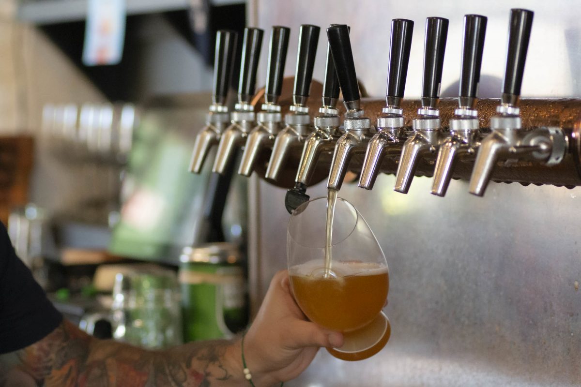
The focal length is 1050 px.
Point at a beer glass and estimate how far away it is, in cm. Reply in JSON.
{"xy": [340, 279], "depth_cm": 107.2}
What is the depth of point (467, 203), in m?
1.294
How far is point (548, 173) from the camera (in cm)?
98.5
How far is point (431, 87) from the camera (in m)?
0.991
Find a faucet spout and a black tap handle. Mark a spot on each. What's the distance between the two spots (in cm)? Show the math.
Faucet spout: at (487, 161), depth ≈ 92.2 cm
Black tap handle: at (516, 50), depth ≈ 91.9 cm
Difference in the image plane ≈ 10.1 cm
Depth difference = 92.2 - 91.9 = 0.3 cm
Total distance = √(difference in the image plane² + depth difference²) = √(10.1² + 0.3²) = 10.1 cm
